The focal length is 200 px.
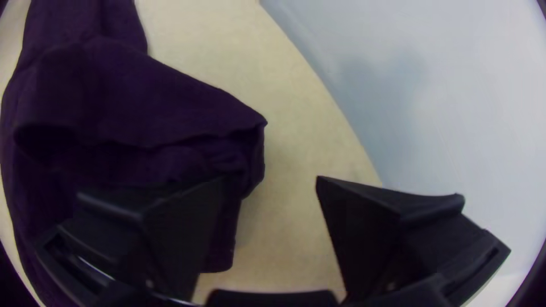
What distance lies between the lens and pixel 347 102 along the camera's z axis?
0.36 m

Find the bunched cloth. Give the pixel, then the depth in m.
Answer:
(143,107), 0.119 m

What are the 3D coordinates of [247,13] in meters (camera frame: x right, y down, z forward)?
(-0.033, -0.149, 0.216)

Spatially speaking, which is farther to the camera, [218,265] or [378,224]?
[218,265]

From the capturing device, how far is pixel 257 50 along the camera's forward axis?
20.5cm

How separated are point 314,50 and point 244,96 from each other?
0.24m

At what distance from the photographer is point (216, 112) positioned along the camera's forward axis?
0.14 meters

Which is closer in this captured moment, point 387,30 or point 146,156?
point 146,156

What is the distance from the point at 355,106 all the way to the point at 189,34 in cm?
30.7

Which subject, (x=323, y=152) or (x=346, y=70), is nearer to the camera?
(x=323, y=152)

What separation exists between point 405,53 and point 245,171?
279 mm

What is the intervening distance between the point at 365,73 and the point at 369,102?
5.5 cm

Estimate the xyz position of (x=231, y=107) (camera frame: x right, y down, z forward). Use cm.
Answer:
(-3.2, -1.7, 14.6)

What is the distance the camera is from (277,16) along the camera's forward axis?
0.37 metres

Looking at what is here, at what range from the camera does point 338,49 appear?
31.6 centimetres

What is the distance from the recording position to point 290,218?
0.17 meters

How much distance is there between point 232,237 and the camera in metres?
0.12

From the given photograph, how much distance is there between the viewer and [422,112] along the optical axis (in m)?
0.25
